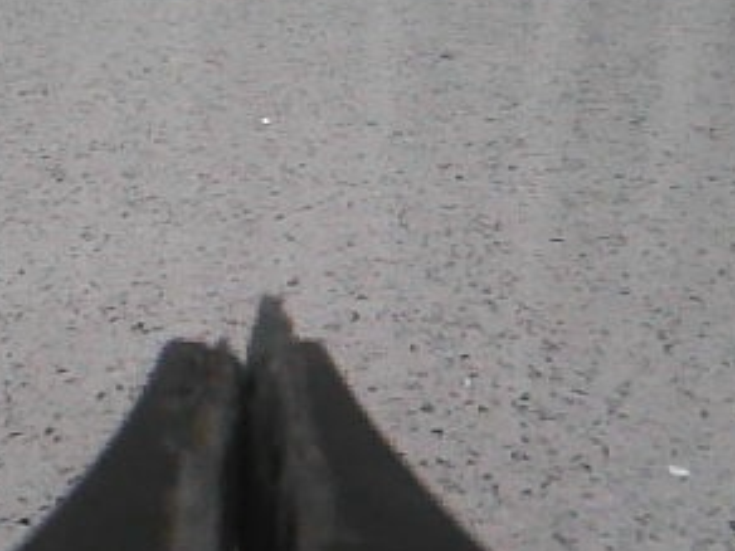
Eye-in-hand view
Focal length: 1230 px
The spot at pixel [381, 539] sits 3.3 inches from the camera.
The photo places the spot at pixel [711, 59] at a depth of 17.2 inches.
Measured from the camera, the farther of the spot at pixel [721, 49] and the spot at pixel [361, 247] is the spot at pixel [721, 49].
